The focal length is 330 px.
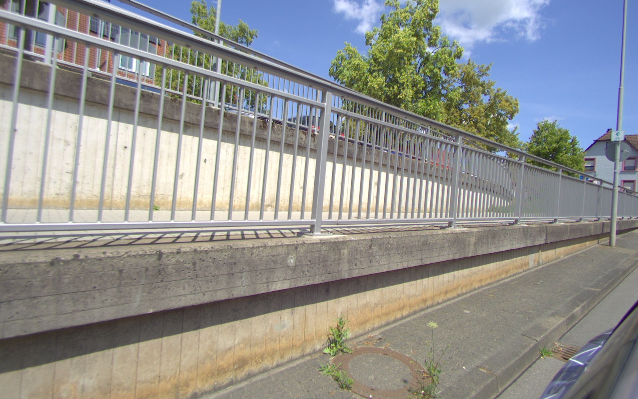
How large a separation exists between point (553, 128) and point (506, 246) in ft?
110

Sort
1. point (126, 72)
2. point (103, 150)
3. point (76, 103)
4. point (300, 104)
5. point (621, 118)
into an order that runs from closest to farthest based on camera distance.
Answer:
point (126, 72), point (300, 104), point (76, 103), point (103, 150), point (621, 118)

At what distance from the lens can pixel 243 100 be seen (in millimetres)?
2411

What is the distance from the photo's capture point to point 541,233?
6.38m

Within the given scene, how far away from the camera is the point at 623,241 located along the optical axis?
10.4 metres

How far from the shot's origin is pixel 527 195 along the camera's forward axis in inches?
246

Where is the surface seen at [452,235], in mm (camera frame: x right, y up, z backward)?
(1700, -468, -4064)

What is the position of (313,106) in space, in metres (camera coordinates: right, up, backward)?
(-0.01, 0.75, -2.88)

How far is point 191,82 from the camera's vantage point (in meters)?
2.13

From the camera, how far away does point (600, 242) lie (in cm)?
1008

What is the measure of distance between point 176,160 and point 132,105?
1.02 metres

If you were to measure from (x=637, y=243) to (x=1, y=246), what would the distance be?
573 inches

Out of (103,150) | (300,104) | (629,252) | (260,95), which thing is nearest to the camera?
(260,95)

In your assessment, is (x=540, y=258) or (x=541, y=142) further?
(x=541, y=142)

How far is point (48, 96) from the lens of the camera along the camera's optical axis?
4428mm

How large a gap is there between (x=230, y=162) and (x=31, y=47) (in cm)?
452

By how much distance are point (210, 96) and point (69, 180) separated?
369 centimetres

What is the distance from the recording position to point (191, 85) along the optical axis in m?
2.15

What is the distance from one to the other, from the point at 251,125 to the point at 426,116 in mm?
3499

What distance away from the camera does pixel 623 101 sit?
9.92 m

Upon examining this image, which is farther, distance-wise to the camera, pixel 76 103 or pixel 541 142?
pixel 541 142

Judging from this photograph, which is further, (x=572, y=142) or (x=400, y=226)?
(x=572, y=142)

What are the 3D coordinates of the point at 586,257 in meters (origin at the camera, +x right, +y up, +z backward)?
(6.16, -1.35, -7.47)
